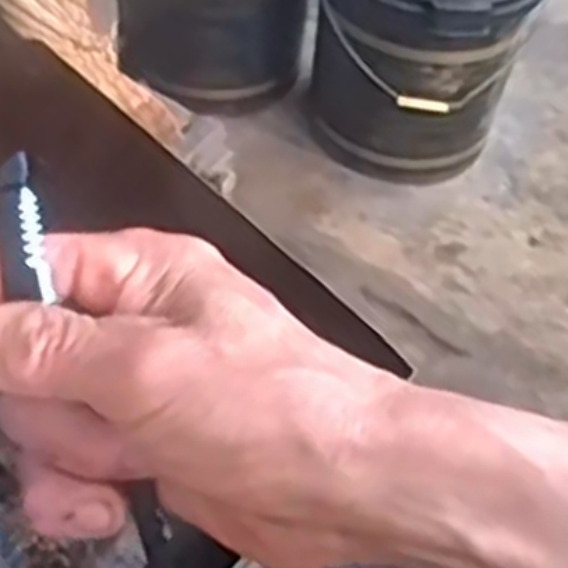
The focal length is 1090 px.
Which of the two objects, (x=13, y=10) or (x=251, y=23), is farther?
(x=251, y=23)

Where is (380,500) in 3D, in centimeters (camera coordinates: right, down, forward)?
(2.4, 5.3, 27.7)

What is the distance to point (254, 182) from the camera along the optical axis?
1780 mm

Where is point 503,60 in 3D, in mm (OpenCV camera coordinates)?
(343, -350, 1706)

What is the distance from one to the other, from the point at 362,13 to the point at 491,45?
202mm

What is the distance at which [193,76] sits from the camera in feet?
6.177

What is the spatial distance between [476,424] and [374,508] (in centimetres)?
3.3

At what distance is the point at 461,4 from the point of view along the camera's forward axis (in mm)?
1574

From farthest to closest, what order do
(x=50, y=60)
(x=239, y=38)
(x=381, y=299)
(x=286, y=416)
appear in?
(x=239, y=38) → (x=381, y=299) → (x=50, y=60) → (x=286, y=416)

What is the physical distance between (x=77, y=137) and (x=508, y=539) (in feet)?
1.060

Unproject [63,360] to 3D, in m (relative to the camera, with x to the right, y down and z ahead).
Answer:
(-0.057, 0.020, 0.281)

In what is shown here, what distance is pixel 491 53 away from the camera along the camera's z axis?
1.665 meters

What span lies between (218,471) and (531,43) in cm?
205.6

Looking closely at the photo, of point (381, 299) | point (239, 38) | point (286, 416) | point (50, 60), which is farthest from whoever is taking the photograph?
point (239, 38)

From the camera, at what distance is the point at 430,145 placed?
1788 mm

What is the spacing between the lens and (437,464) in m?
0.277

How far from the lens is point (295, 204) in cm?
179.1

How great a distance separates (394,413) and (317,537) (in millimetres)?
39

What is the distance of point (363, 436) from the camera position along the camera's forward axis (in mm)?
274

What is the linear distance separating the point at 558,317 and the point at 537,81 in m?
0.598

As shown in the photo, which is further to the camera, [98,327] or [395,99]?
[395,99]

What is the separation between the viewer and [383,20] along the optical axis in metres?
1.638

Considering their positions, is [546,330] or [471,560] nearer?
[471,560]
